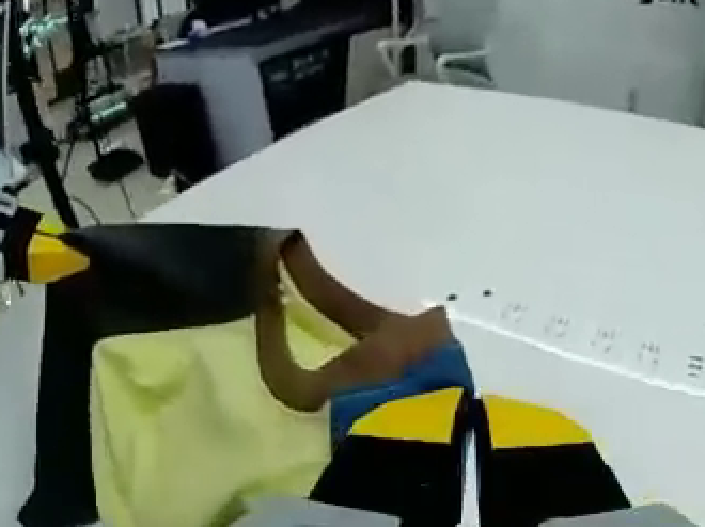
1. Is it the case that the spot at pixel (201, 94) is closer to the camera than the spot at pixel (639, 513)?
no
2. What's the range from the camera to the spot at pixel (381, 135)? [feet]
2.5 feet
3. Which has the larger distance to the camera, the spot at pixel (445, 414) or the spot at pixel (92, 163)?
the spot at pixel (92, 163)
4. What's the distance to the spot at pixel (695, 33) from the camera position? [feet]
5.1 feet
